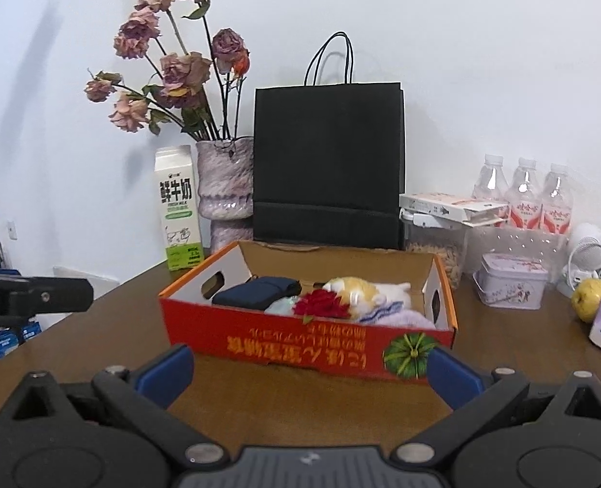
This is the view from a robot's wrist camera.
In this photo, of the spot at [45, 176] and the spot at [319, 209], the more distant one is the spot at [45, 176].
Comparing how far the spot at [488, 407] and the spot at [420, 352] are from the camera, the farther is the spot at [420, 352].
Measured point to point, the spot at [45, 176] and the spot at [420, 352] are 51.9 in apart.
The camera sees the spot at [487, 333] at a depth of 16.8 in.
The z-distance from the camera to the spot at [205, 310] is 15.0 in.
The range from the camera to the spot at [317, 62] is 24.8 in.
